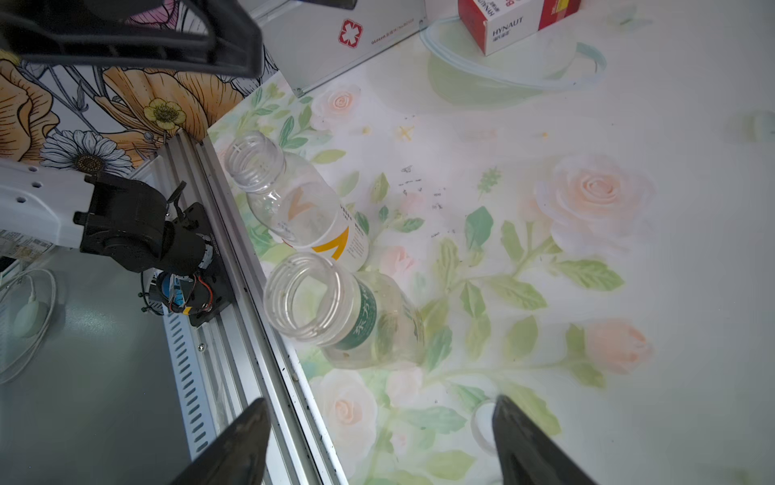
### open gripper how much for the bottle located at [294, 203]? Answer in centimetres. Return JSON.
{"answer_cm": 6.0}

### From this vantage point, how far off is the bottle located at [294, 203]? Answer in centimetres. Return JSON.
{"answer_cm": 21.9}

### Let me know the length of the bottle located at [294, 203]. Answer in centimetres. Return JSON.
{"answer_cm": 17.3}

